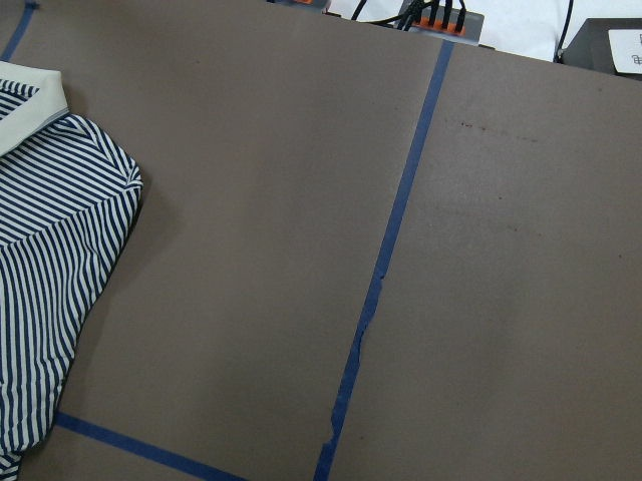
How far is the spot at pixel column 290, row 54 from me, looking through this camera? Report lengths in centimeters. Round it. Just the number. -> 42
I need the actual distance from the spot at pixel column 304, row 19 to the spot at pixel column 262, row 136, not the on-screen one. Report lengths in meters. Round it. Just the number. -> 0.12
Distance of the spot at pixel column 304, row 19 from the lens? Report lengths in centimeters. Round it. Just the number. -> 43
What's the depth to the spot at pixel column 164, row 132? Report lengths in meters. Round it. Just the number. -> 0.41
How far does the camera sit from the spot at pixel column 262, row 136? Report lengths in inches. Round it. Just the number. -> 16
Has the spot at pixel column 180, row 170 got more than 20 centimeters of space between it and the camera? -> yes
